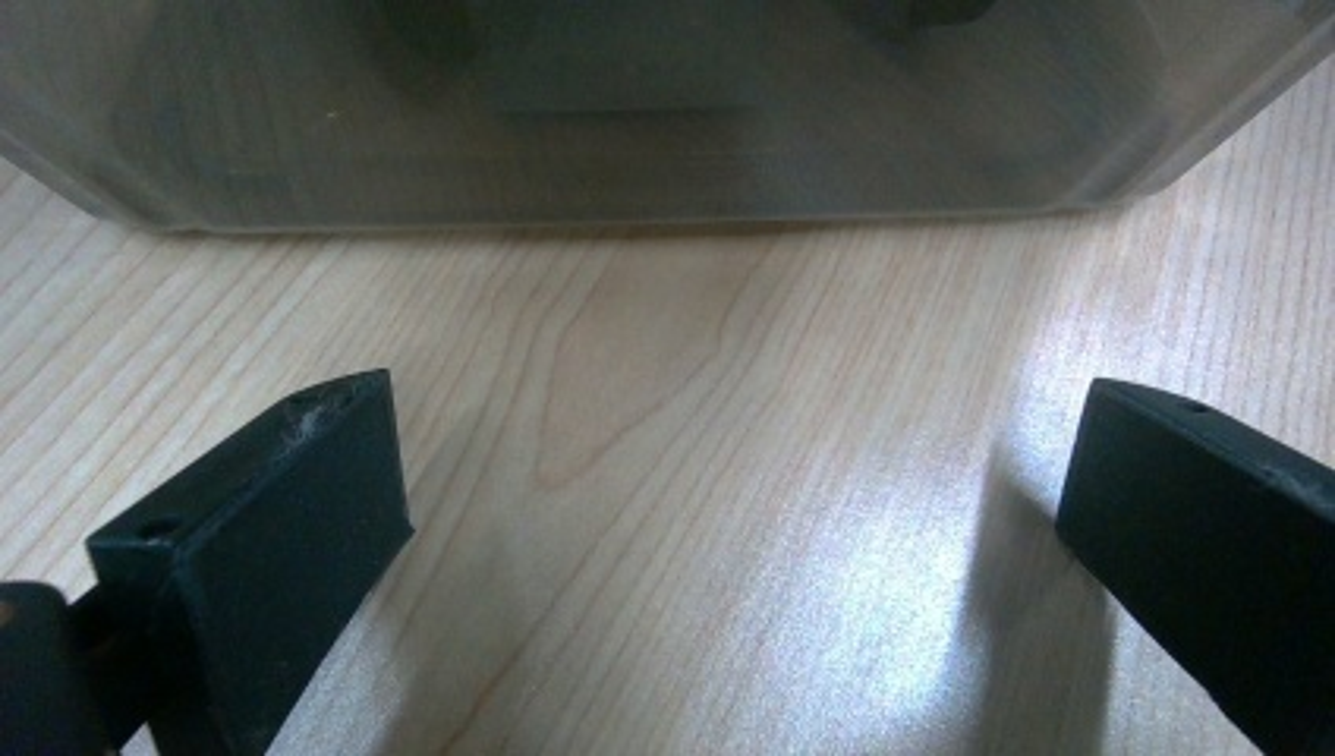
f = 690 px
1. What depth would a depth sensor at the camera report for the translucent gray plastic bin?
About 9.0 centimeters.
